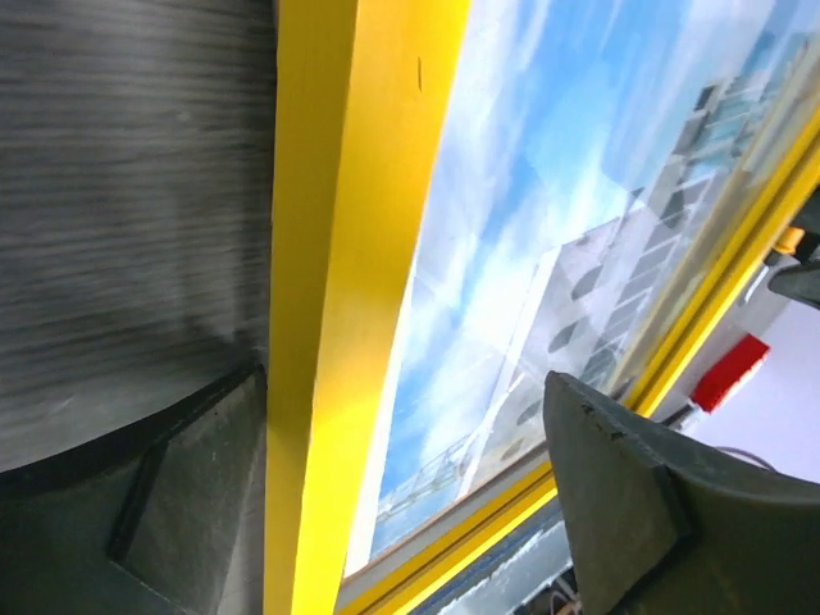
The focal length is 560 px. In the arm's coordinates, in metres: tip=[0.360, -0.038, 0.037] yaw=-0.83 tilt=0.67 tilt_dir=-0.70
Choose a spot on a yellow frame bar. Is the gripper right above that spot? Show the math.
Yellow frame bar: pixel (809, 159)
Where the gripper would land: (357, 332)
Offset right in the picture ≈ 0.304 m
Offset up in the picture ≈ -0.044 m (measured in the arm's xy plane; from this camera angle, the point appears above the landing spot)
Picture right, in the arm's axes = (cos(yaw), sin(yaw)) = (cos(-0.83), sin(-0.83)) = (0.675, -0.738)
Picture up, in the arm's axes = (-sin(yaw), cos(yaw)) = (0.738, 0.675)
Move = offset right · picture right + offset up · picture up = 0.304 · (0.675, -0.738) + (-0.044) · (0.738, 0.675) = (0.173, -0.254) m
Target = tip + move = (0.360, -0.038) + (0.173, -0.254) = (0.533, -0.292) m
Length of the move = √(0.173² + (-0.254)²) = 0.307 m
Lined up (within 0.02 m)? 0.307 ≥ 0.02, so no
